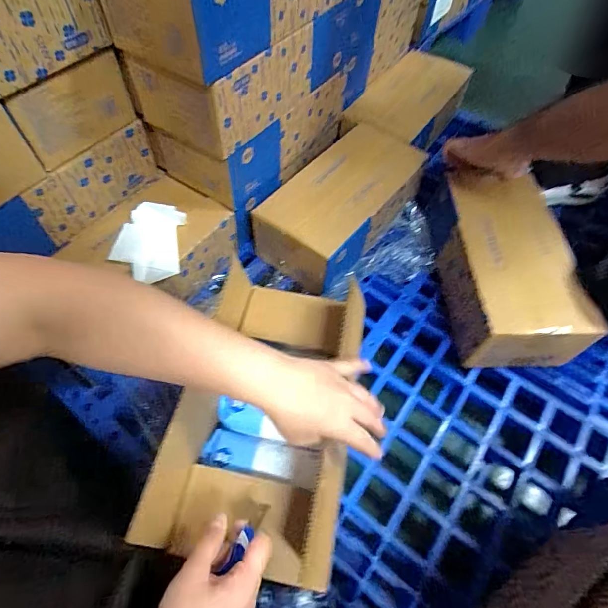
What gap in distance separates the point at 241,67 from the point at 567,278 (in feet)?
1.845

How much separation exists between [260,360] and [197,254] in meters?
0.341

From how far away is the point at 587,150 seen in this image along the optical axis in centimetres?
45.3

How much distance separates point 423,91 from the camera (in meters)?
0.862

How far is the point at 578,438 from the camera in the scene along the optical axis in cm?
61.4

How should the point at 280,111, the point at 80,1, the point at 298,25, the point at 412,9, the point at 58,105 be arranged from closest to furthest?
1. the point at 80,1
2. the point at 58,105
3. the point at 298,25
4. the point at 280,111
5. the point at 412,9

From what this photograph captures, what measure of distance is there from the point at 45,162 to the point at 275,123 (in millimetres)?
335

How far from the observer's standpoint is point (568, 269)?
623mm

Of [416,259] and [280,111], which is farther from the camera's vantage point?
[416,259]

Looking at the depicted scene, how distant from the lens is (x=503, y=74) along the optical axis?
1.477 metres

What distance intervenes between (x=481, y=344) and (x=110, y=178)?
2.069 ft

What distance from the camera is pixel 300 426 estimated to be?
0.377 meters

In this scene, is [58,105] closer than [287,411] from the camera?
No

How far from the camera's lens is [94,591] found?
344 millimetres

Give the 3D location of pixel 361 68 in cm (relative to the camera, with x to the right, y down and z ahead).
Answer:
(11.7, -48.2, 78.1)

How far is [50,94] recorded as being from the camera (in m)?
0.468

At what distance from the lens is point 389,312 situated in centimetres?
71.6

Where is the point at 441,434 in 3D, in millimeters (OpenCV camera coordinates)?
(200, 190, 609)

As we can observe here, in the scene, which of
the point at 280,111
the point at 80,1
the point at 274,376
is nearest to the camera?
the point at 274,376

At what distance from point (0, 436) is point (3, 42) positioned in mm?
499

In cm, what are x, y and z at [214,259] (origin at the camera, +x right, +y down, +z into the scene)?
(-15.9, -8.0, 69.0)

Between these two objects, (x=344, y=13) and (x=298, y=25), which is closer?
(x=298, y=25)

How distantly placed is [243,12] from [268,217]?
0.291 meters
